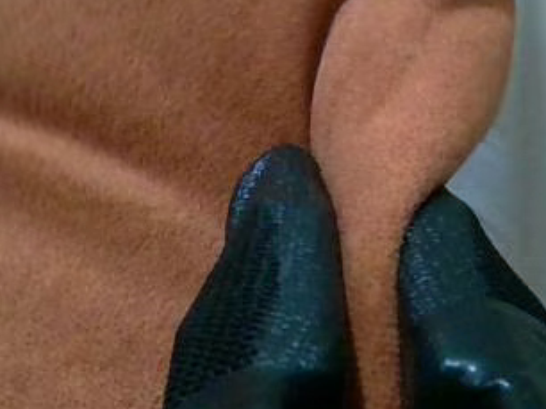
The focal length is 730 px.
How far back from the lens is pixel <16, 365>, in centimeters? Close to 9.6 centimeters.
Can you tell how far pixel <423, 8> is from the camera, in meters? Somewhere near 0.093 meters.
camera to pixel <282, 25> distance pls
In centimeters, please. That's 10.2 centimeters.
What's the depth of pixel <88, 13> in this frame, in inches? Depth: 4.2 inches.
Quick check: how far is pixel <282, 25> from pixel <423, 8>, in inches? Estimated: 0.8 inches.
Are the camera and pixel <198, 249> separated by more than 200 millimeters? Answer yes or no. No.
